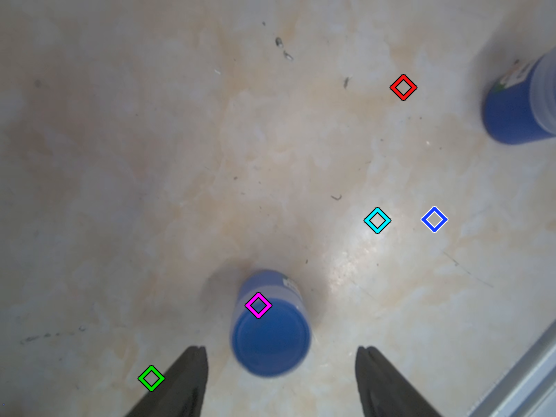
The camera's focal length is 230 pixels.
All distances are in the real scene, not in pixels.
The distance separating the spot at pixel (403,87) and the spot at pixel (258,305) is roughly 11.0 centimetres.
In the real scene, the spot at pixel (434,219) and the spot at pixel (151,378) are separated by 16.1 centimetres, point to point.
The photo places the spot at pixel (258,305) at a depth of 8.4 centimetres.
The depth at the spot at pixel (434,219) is 11.7 centimetres.
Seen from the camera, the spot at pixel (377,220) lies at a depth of 11.5 centimetres.
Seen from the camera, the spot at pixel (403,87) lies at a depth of 11.0 centimetres.
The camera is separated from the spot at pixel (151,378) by 11.3 centimetres.
